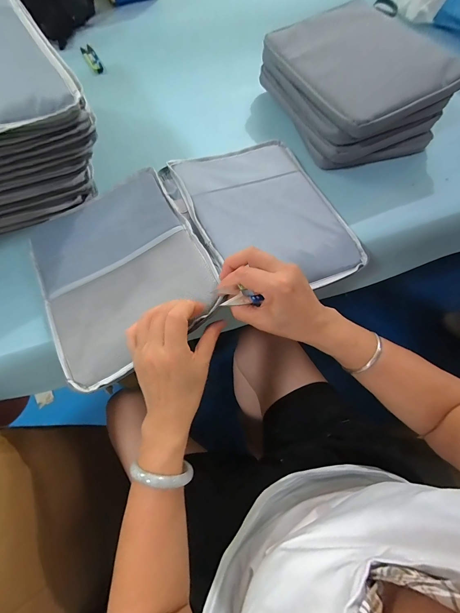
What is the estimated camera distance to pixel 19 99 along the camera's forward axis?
308mm

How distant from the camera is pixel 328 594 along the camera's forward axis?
20.1cm

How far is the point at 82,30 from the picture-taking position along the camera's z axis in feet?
2.131

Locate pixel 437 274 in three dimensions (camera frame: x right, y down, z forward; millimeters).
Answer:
(705, -109, 961)

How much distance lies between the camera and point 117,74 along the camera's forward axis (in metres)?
0.590

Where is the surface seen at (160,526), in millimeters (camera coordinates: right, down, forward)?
(-68, 214, 275)

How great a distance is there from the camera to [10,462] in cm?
39.6

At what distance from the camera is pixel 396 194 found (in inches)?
19.60

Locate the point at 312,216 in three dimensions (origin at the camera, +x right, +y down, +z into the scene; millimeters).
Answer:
(126, -138, 432)

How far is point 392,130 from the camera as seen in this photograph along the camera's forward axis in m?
0.428

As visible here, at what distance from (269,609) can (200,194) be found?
446mm

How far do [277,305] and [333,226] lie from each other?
0.687ft

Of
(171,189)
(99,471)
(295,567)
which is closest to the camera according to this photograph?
(295,567)

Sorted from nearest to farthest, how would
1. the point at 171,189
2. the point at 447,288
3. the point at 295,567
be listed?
the point at 295,567, the point at 171,189, the point at 447,288

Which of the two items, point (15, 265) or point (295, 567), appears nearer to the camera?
point (295, 567)

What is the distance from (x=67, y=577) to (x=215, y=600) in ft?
0.753

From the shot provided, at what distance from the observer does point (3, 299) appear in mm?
404

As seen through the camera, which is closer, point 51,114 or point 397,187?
point 51,114

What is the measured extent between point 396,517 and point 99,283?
1.296 ft

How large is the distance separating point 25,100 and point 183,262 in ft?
0.793

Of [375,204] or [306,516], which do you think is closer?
[306,516]

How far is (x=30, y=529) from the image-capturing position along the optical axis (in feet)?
1.284

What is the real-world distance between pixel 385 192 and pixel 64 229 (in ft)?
1.773
